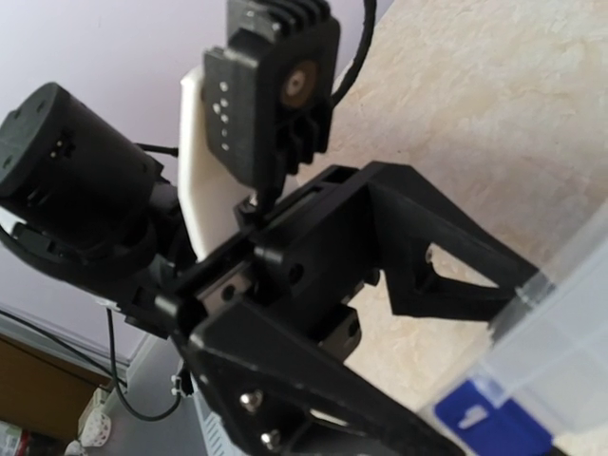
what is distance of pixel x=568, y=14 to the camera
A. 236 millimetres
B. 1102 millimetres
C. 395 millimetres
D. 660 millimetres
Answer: C. 395 millimetres
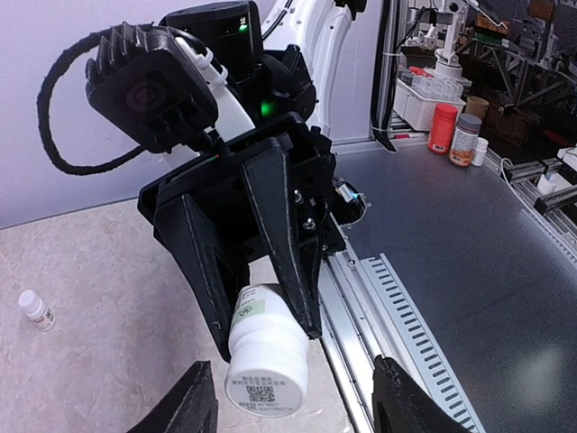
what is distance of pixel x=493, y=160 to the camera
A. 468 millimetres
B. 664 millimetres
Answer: B. 664 millimetres
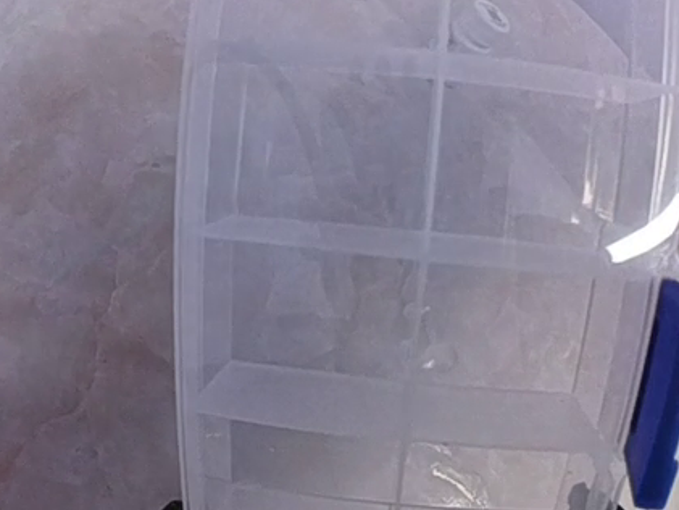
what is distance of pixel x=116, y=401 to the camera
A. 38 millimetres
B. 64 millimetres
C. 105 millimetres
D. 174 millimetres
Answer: D. 174 millimetres
